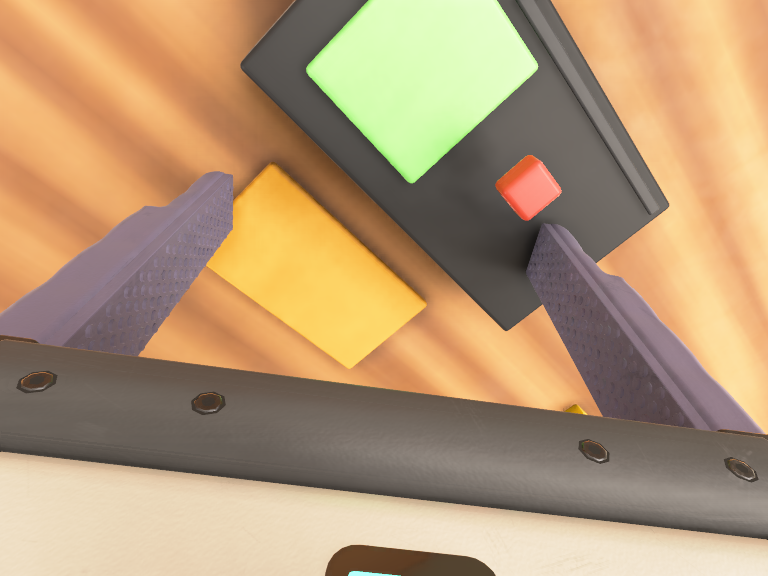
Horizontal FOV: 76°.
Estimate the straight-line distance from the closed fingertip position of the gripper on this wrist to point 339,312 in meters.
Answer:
0.069

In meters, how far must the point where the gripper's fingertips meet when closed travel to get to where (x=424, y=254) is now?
0.053

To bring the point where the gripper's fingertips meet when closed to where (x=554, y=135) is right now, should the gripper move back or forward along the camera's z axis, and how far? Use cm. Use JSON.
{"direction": "back", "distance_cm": 2.0}

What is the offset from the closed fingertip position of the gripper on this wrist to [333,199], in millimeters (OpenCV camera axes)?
(-25, -16, 25)

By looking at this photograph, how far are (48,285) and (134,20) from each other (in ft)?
0.414

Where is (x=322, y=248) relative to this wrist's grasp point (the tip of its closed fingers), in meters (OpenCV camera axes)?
(-0.031, 0.007, 0.031)

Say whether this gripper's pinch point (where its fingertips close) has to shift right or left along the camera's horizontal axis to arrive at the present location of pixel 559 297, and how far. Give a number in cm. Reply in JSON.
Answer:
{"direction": "right", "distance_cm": 6.2}

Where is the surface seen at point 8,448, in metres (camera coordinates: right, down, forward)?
(-0.047, 0.020, 0.061)

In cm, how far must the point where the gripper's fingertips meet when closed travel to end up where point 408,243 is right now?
4.5

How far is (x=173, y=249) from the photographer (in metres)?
0.143

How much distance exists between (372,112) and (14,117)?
0.145 metres

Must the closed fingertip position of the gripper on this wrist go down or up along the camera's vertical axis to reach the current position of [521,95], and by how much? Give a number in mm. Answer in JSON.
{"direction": "up", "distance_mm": 43}

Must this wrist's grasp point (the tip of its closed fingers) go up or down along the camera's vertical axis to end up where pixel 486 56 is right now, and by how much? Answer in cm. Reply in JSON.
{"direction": "up", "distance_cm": 5.1}

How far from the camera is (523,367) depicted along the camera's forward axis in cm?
30.7

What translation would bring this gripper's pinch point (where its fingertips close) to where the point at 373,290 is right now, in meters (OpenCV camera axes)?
(-0.006, 0.028, 0.048)

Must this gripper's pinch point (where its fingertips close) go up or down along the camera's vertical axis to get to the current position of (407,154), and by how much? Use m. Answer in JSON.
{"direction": "up", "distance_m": 0.022}

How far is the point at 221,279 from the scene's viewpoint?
0.802 feet

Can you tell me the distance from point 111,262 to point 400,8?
11.3 cm

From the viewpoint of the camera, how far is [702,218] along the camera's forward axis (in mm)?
270

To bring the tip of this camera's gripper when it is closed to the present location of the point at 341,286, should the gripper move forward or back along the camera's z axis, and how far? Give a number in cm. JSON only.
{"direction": "forward", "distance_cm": 4.3}
